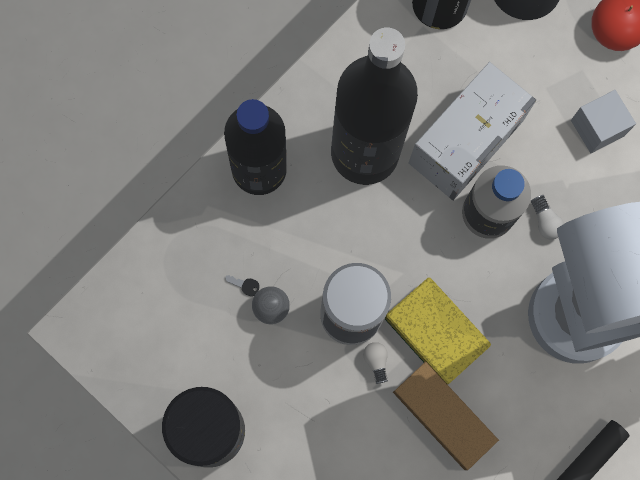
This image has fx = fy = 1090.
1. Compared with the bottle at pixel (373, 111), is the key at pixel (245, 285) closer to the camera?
no
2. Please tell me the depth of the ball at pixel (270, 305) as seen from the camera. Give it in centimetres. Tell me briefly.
About 112.1 cm from the camera.
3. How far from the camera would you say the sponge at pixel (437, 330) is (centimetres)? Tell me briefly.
113.3 cm from the camera.
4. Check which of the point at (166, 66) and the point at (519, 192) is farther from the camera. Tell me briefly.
It would be the point at (166, 66).
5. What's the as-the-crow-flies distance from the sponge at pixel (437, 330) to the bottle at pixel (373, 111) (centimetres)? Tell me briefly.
That's roughly 26.6 cm.
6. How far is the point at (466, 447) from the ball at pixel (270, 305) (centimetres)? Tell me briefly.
About 24.8 cm apart.
